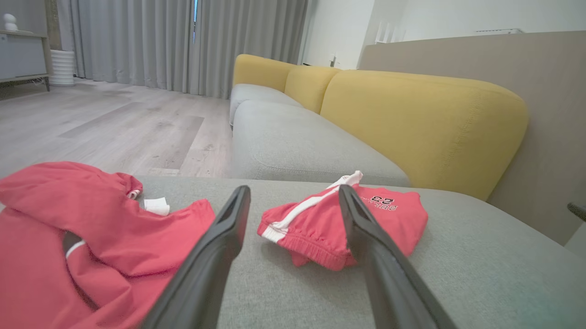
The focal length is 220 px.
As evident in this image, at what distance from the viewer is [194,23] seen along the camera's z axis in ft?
9.486

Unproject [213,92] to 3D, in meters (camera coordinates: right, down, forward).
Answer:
(-1.184, -1.221, 3.303)

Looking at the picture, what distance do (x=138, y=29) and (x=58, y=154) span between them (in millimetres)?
2637

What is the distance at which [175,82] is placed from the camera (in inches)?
122.78

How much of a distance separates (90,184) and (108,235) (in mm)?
55

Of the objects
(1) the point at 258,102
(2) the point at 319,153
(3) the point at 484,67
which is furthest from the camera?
(1) the point at 258,102

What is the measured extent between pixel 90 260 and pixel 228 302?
0.109 metres

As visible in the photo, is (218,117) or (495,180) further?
(218,117)

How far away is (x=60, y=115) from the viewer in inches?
58.34

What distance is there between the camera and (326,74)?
5.417ft

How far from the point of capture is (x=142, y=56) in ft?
9.521

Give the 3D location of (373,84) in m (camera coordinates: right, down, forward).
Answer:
(0.395, -0.447, 1.099)

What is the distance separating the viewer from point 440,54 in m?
1.093

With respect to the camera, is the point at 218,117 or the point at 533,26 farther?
the point at 218,117

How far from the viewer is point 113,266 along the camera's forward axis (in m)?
0.171

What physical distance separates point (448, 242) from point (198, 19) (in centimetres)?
365.4

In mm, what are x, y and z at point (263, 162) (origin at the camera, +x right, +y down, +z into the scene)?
(-83, -33, 613)

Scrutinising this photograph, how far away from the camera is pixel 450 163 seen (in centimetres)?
70.6

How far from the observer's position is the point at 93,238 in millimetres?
167

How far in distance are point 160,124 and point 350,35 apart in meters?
1.748

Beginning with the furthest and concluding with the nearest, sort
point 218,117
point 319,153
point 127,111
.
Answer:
point 218,117
point 127,111
point 319,153

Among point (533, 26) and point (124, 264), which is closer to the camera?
point (124, 264)

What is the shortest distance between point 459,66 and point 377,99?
394 mm
